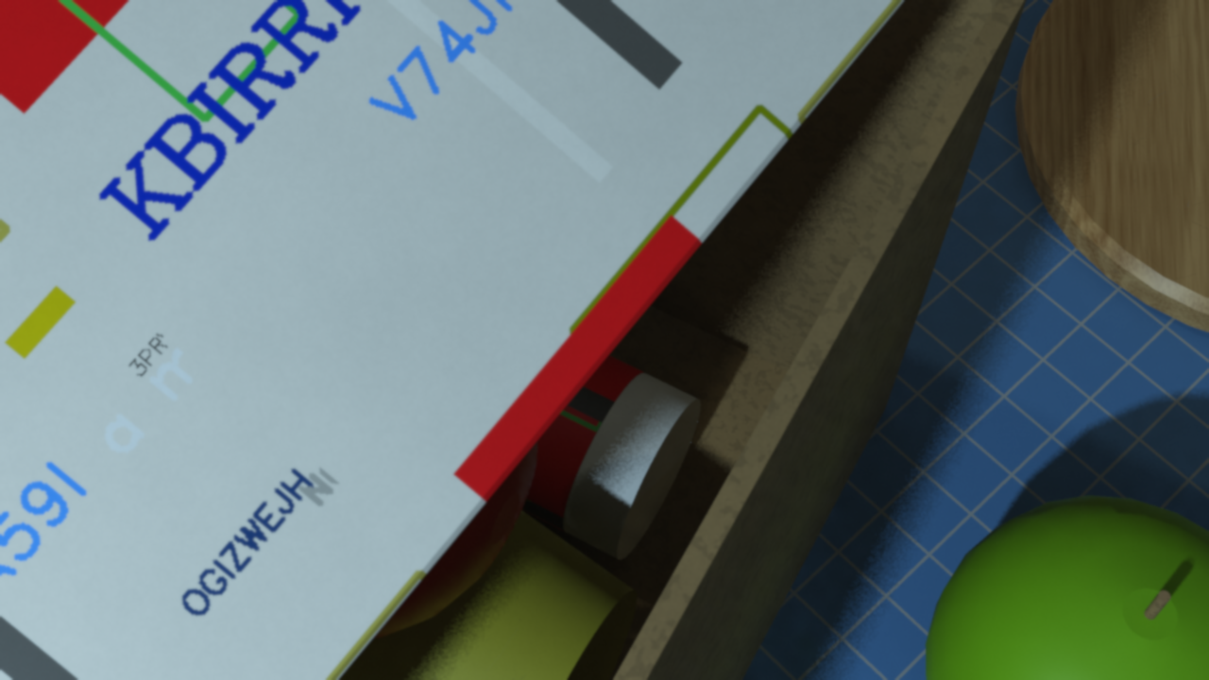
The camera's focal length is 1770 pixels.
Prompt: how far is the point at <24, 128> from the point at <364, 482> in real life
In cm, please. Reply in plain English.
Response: ~6.3 centimeters

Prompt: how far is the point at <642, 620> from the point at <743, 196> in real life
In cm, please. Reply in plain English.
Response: ~10.9 centimeters

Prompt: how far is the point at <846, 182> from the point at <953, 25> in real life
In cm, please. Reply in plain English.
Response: ~6.4 centimeters

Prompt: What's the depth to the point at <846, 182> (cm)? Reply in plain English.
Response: The depth is 39.8 centimeters.

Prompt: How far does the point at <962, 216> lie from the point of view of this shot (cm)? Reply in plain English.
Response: About 50.8 centimeters from the camera.

